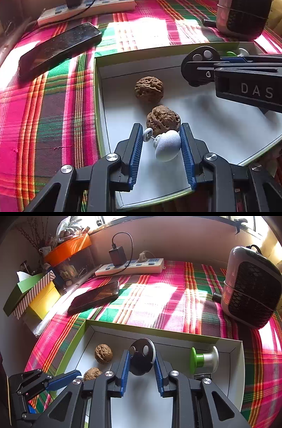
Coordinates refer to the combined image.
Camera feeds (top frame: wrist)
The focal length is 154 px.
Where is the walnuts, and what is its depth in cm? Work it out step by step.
Position in the image: (148, 89)
Edges: (136, 81), (162, 98)
Span in pixels = √((162 - 136)² + (98 - 81)²) = 31 px
True span ≈ 3.0 cm
Depth = focal length × true span / span in pixels = 154 × 3.0 / 31 = 14.9 cm
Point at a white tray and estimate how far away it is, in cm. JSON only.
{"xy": [110, 78], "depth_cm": 17.9}
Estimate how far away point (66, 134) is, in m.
0.131
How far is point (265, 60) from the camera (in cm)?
12.4
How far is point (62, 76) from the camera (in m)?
0.179
